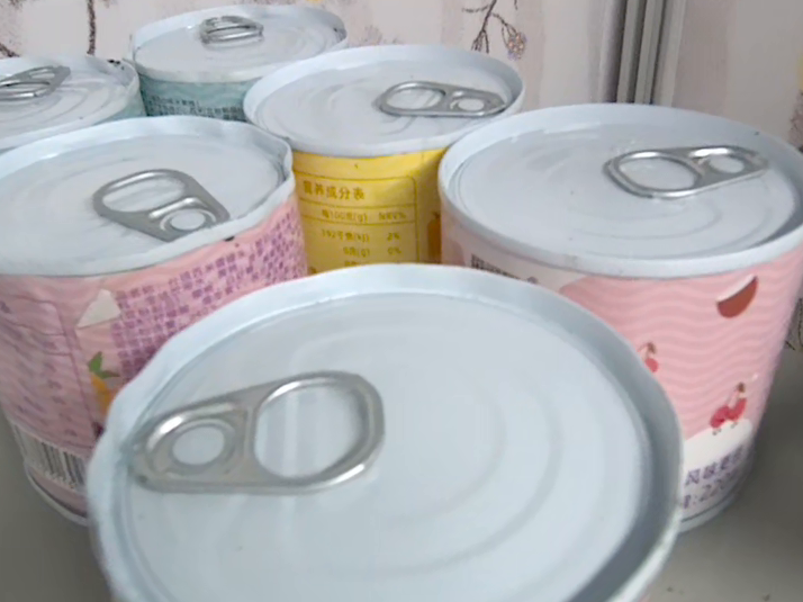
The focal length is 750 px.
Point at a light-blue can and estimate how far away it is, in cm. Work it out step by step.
Position in the image: (211, 52)
Edge pixels: (141, 77), (342, 47)
Apparent size = sqrt((342 - 141)^2 + (77 - 47)^2) = 203 px
Physical size: about 6.4 cm
Distance from the camera = focal length * physical size / apparent size = 750 * 6.4 / 203 = 23.6 cm
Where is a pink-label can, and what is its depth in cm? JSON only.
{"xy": [122, 225], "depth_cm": 14.8}
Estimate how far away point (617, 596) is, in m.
0.078
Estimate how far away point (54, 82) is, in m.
0.223
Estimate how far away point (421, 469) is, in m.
0.092
